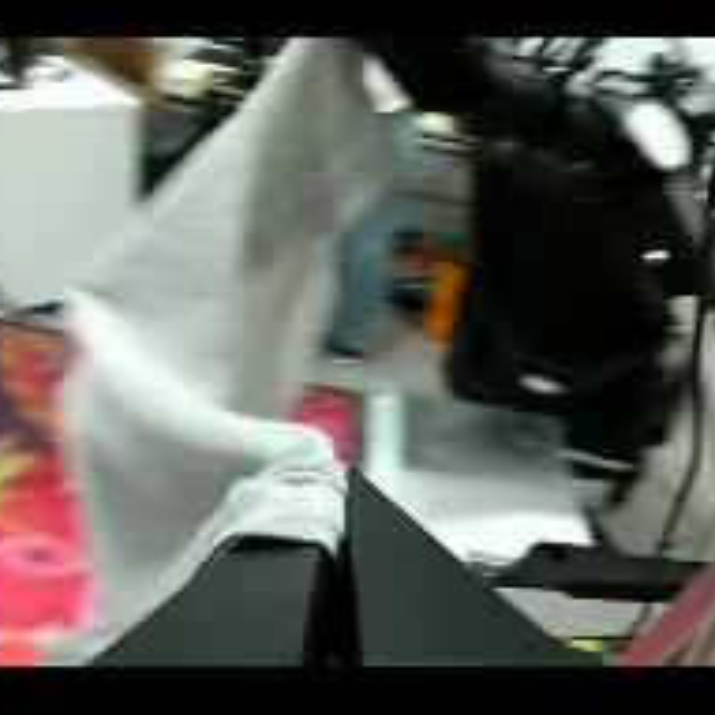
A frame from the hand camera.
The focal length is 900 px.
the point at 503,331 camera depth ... 1.9 metres
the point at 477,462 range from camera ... 1.2 metres
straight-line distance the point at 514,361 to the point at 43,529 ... 1.2 metres
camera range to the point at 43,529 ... 0.9 metres
